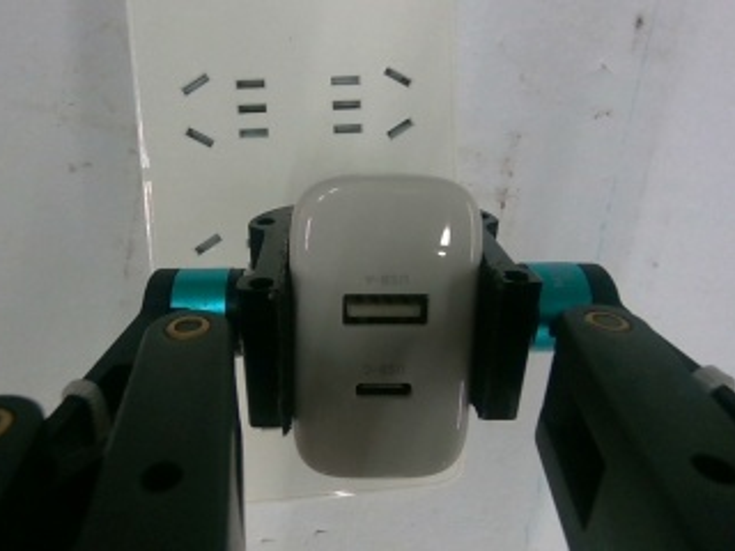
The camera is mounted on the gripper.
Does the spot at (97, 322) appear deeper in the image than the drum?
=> No drum in this image
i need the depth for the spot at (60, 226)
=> 5.9 inches
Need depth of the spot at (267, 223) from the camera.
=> 4.8 inches
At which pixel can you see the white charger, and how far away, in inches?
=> (387, 327), 3.7 inches
